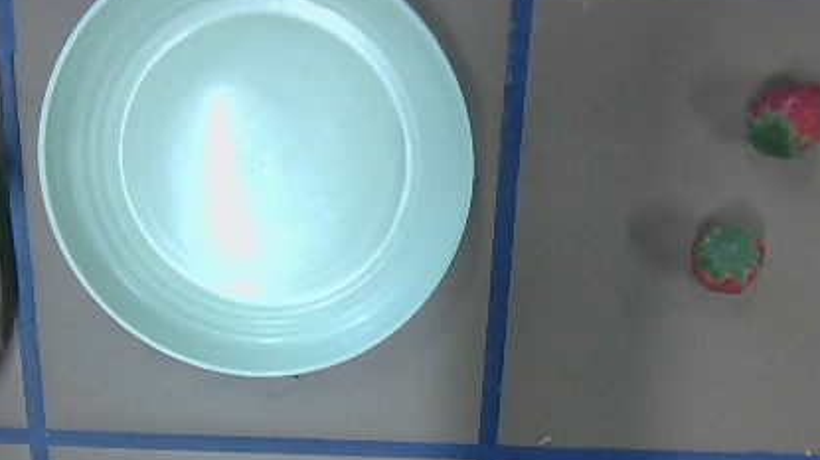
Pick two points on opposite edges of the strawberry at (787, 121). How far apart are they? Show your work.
Actual size: about 3.2 cm
Edge pixels: (787, 83), (787, 156)
Size in the image = 156 - 83 = 73 px
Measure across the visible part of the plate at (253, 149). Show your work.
Actual size: about 19.5 cm
Edge pixels: (38, 154), (471, 154)
Size in the image = 471 - 38 = 433 px
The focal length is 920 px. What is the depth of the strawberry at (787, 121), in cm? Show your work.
Distance from the camera = focal length * actual size / size in the image = 920 * 3.2 / 73 = 40.3 cm
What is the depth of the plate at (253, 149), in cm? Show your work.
Distance from the camera = focal length * actual size / size in the image = 920 * 19.5 / 433 = 41.4 cm
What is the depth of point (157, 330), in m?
0.445
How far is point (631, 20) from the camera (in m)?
0.416
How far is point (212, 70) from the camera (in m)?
0.421
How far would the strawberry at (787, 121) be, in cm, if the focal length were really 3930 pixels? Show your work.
Distance from the camera = focal length * actual size / size in the image = 3930 * 3.2 / 73 = 172.3 cm
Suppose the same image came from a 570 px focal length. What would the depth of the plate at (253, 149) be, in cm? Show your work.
Distance from the camera = focal length * actual size / size in the image = 570 * 19.5 / 433 = 25.7 cm
